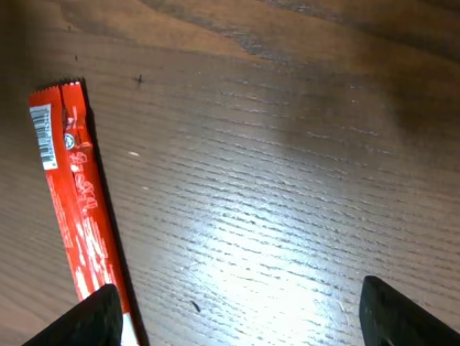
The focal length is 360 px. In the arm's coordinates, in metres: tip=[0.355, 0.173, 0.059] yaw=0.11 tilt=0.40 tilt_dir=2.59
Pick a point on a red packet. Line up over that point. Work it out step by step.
Red packet: pixel (58, 101)
Where the gripper would land: (282, 231)
Error right in the image ≈ -0.112 m
Error up in the image ≈ 0.058 m
Image right, in the arm's axes = (cos(yaw), sin(yaw)) = (cos(0.11), sin(0.11)) = (0.994, 0.110)
Image up, in the arm's axes = (-sin(yaw), cos(yaw)) = (-0.110, 0.994)
Move = error right × image right + error up × image up = -0.112 × (0.994, 0.110) + 0.058 × (-0.110, 0.994) = (-0.118, 0.045) m
Target = tip + move = (0.355, 0.173) + (-0.118, 0.045) = (0.237, 0.218) m
Length of the move = √((-0.118)² + 0.045²) = 0.126 m
Lined up before the move (within 0.02 m)? 0.126 ≥ 0.02, so no
